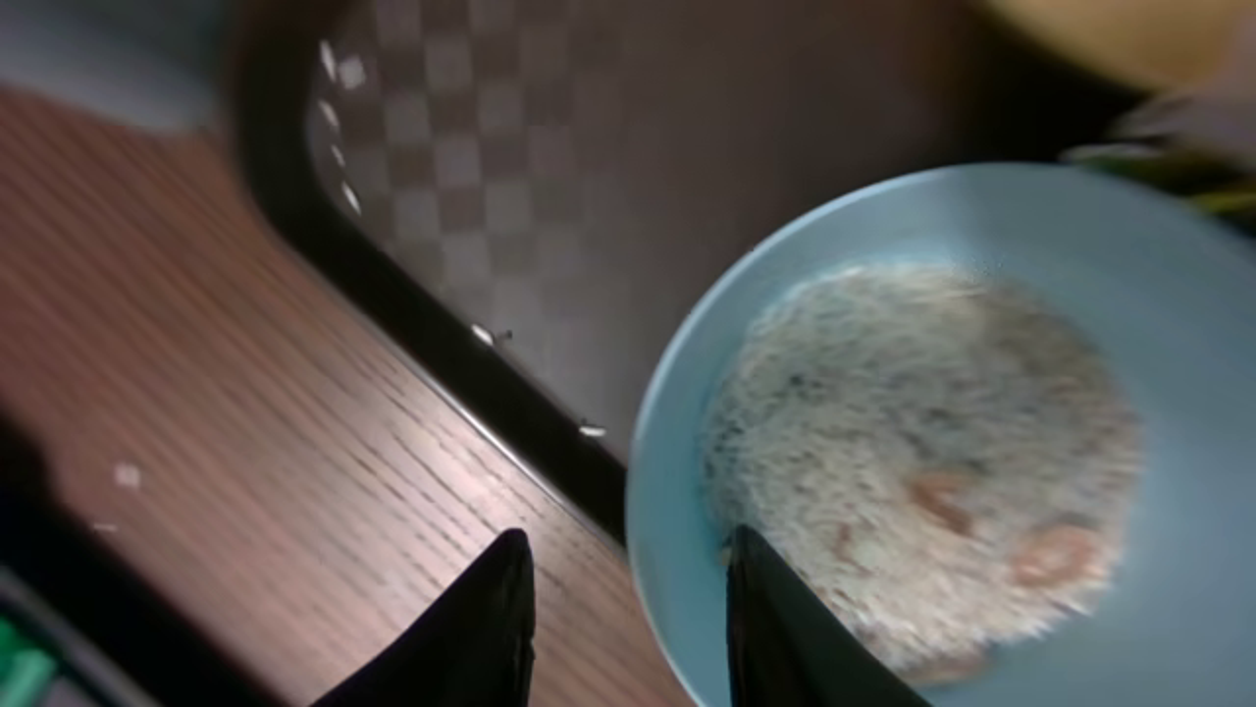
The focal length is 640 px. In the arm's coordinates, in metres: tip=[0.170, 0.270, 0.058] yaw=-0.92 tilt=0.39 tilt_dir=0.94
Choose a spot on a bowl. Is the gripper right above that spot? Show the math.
Bowl: at (1135, 268)
Spot straight below the gripper: (637, 529)
Error right in the image ≈ 0.090 m
Error up in the image ≈ 0.049 m
Image right, in the arm's axes = (cos(yaw), sin(yaw)) = (cos(-0.92), sin(-0.92)) = (0.606, -0.796)
Image up, in the arm's axes = (-sin(yaw), cos(yaw)) = (0.796, 0.606)
Move = error right × image right + error up × image up = 0.090 × (0.606, -0.796) + 0.049 × (0.796, 0.606) = (0.094, -0.042) m
Goal = tip + move = (0.170, 0.270) + (0.094, -0.042) = (0.264, 0.228) m
Length of the move = √(0.094² + (-0.042)²) = 0.103 m
Lined up (within 0.02 m)? 0.103 ≥ 0.02, so no
